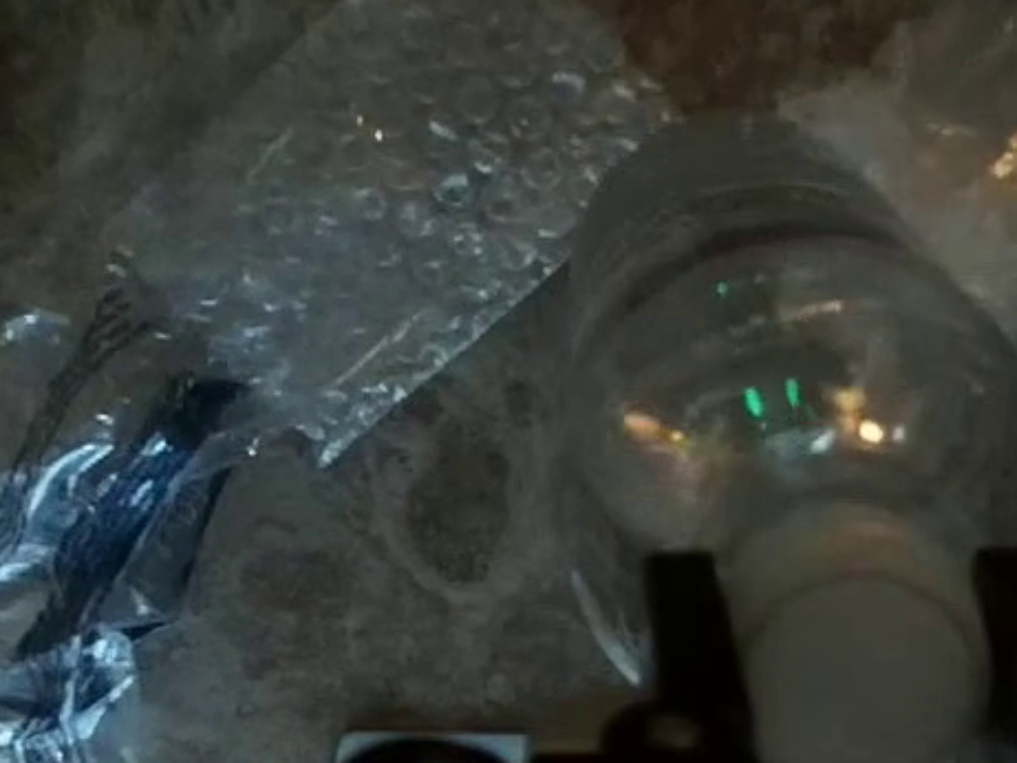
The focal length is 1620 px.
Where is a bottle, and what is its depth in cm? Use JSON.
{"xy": [793, 380], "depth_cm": 20.3}
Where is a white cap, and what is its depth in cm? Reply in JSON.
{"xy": [852, 596], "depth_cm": 16.3}
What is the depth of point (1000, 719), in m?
0.159
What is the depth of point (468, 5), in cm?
38.0
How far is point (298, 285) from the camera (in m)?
0.405
